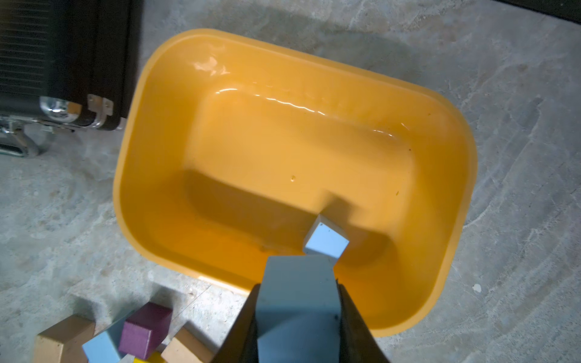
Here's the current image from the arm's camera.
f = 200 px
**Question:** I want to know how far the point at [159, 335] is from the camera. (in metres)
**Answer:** The depth of the point at [159, 335] is 0.204 m.

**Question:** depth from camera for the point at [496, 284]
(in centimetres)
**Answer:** The camera sees the point at [496, 284] at a depth of 20.3 cm.

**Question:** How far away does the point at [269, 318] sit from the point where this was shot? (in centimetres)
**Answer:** Measured from the camera, the point at [269, 318] is 7.2 cm away.

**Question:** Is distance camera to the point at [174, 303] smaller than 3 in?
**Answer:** no

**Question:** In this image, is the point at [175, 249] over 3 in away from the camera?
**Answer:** yes

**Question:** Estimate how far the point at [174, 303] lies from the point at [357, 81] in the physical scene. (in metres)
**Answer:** distance from the point at [357, 81] to the point at [174, 303] is roughly 0.271 m

